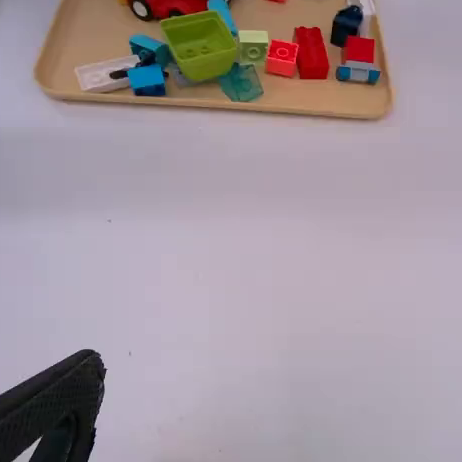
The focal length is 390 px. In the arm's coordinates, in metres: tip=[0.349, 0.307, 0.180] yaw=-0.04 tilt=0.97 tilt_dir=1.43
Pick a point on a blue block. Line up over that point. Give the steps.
Blue block: pixel (145, 78)
Spot straight below the gripper: (252, 420)
Offset right in the image ≈ -0.119 m
Offset up in the image ≈ 0.293 m
Image right, in the arm's axes = (cos(yaw), sin(yaw)) = (cos(-0.04), sin(-0.04)) = (0.999, -0.040)
Image up, in the arm's axes = (-sin(yaw), cos(yaw)) = (0.040, 0.999)
Move = offset right * image right + offset up * image up = -0.119 * (0.999, -0.040) + 0.293 * (0.040, 0.999) = (-0.107, 0.297) m
Target = tip + move = (0.349, 0.307) + (-0.107, 0.297) = (0.242, 0.604) m
Distance to move = sqrt((-0.107)^2 + 0.297^2) = 0.316 m
Already lined up (within 0.02 m)? 0.316 >= 0.02, so no
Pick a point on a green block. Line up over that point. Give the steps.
Green block: pixel (253, 42)
Spot straight below the gripper: (252, 420)
Offset right in the image ≈ -0.016 m
Offset up in the image ≈ 0.361 m
Image right, in the arm's axes = (cos(yaw), sin(yaw)) = (cos(-0.04), sin(-0.04)) = (0.999, -0.040)
Image up, in the arm's axes = (-sin(yaw), cos(yaw)) = (0.040, 0.999)
Move = offset right * image right + offset up * image up = -0.016 * (0.999, -0.040) + 0.361 * (0.040, 0.999) = (-0.002, 0.361) m
Target = tip + move = (0.349, 0.307) + (-0.002, 0.361) = (0.347, 0.668) m
Distance to move = sqrt((-0.002)^2 + 0.361^2) = 0.361 m
Already lined up (within 0.02 m)? 0.361 >= 0.02, so no
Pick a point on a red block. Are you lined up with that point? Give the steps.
Red block: pixel (313, 65)
Spot straight below the gripper: (252, 420)
Offset right in the image ≈ 0.051 m
Offset up in the image ≈ 0.350 m
Image right, in the arm's axes = (cos(yaw), sin(yaw)) = (cos(-0.04), sin(-0.04)) = (0.999, -0.040)
Image up, in the arm's axes = (-sin(yaw), cos(yaw)) = (0.040, 0.999)
Move = offset right * image right + offset up * image up = 0.051 * (0.999, -0.040) + 0.350 * (0.040, 0.999) = (0.065, 0.348) m
Target = tip + move = (0.349, 0.307) + (0.065, 0.348) = (0.414, 0.655) m
Distance to move = sqrt(0.065^2 + 0.348^2) = 0.354 m
Lined up (within 0.02 m)? 0.354 >= 0.02, so no
